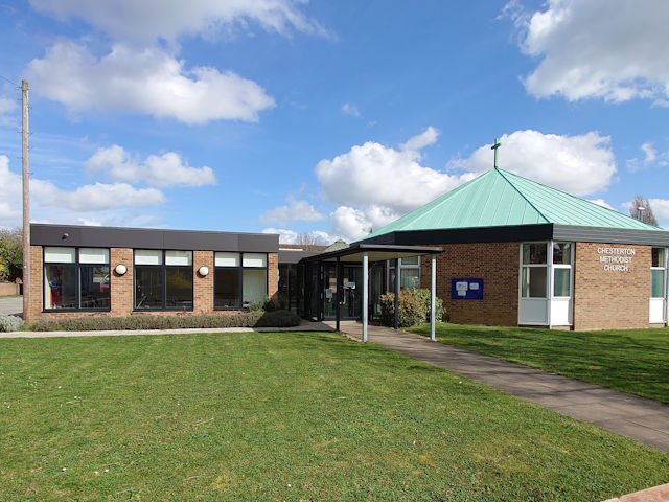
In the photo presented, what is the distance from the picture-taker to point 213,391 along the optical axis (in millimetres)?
6977

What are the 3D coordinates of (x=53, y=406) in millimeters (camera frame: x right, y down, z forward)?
(-3719, 2062, 6222)

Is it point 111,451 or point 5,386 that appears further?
point 5,386

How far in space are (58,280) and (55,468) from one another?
15.5 meters

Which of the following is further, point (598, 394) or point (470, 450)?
point (598, 394)

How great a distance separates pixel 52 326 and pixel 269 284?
766cm

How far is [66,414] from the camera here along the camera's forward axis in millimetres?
5857

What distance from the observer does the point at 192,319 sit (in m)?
16.6

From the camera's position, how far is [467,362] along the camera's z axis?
9641 mm

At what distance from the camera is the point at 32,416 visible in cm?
578

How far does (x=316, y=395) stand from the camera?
21.9ft

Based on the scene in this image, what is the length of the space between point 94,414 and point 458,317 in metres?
13.9

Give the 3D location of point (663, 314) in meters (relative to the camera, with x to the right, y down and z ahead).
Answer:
(13.29, 2.56, 18.10)

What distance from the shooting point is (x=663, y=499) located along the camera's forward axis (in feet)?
9.06

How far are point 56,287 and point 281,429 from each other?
15.8m

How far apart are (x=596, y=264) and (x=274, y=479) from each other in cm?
1615

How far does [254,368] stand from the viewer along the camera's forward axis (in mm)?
8721

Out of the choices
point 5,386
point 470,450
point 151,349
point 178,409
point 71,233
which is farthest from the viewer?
point 71,233

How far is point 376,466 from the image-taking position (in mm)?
4238

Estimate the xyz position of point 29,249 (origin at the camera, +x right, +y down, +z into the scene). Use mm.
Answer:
(-10960, -51, 16922)

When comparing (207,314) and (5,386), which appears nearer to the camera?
(5,386)

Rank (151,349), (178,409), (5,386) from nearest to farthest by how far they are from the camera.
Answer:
(178,409) < (5,386) < (151,349)

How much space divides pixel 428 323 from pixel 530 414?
1051cm
